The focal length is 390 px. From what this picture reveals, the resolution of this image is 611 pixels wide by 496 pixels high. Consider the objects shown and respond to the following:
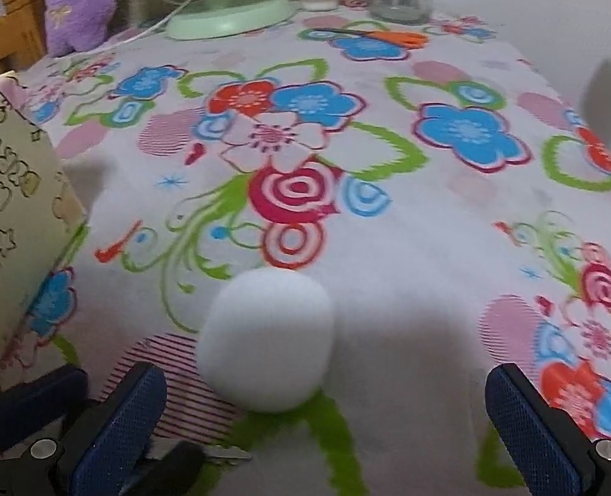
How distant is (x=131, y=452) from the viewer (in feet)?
0.276

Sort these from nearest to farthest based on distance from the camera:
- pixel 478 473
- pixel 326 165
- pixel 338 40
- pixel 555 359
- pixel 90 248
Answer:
1. pixel 478 473
2. pixel 555 359
3. pixel 90 248
4. pixel 326 165
5. pixel 338 40

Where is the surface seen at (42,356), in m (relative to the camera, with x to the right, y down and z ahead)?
(-0.120, 0.048, 0.142)

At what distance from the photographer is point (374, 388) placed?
0.422ft

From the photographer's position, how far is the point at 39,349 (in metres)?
0.144

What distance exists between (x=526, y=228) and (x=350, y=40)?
0.284m

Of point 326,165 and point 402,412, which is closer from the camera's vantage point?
point 402,412

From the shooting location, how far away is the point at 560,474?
0.190 feet

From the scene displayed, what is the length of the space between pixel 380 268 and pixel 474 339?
0.050 meters

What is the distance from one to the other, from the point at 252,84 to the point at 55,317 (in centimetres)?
22.8

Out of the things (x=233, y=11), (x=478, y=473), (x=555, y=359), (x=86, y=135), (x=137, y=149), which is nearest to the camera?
(x=478, y=473)

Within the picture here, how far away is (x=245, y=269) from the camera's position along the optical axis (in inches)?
6.61

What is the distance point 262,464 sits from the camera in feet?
0.371

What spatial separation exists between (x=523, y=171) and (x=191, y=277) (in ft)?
0.643

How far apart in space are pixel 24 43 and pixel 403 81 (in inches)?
26.26

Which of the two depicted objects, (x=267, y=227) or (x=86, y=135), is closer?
(x=267, y=227)

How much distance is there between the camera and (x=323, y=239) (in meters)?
0.176

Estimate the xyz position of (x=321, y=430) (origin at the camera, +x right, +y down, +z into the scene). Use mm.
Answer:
(5, 61, 120)

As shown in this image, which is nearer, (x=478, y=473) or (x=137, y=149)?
(x=478, y=473)

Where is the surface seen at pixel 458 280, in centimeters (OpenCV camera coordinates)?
(6.5, 1.4, 15.7)

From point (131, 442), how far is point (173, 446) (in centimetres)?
2.2

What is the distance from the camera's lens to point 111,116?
28.2 cm

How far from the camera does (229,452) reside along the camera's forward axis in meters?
0.115
